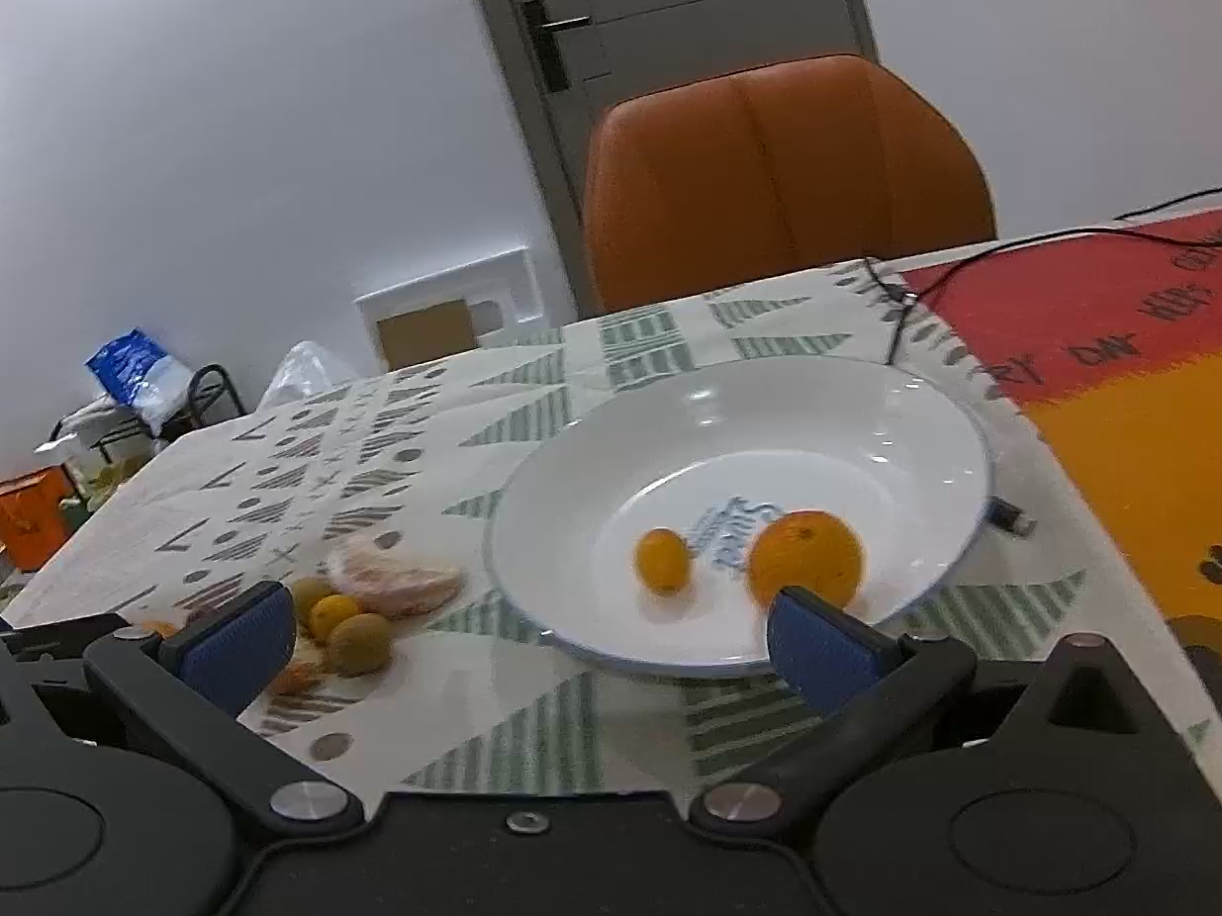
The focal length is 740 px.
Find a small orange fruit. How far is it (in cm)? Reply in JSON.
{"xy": [657, 555], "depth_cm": 28.5}
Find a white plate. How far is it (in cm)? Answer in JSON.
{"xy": [706, 452], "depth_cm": 36.0}
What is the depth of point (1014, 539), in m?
0.247
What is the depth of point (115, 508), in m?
0.583
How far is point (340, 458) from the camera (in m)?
0.512
